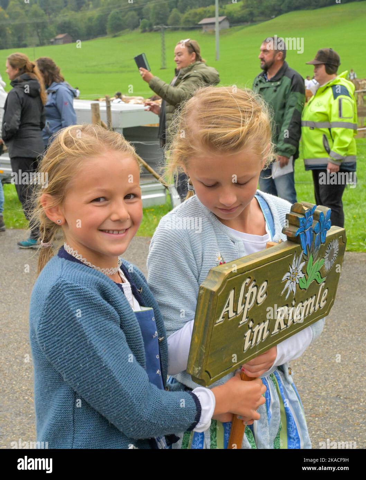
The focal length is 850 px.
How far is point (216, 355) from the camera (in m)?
1.461
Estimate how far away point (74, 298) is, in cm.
146.0
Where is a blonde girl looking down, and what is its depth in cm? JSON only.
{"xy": [222, 238], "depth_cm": 169.9}
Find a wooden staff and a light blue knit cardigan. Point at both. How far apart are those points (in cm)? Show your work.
Wooden staff: at (236, 421), depth ≈ 161.9 cm
Light blue knit cardigan: at (196, 260), depth ≈ 167.0 cm
Gap across the image ≈ 31.5 cm
Depth gap = 167.0 − 161.9 = 5.1 cm
Distance = √(gap across the image² + depth gap²) = √(31.5² + 5.1²) = 31.9 cm
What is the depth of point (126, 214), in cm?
152.8
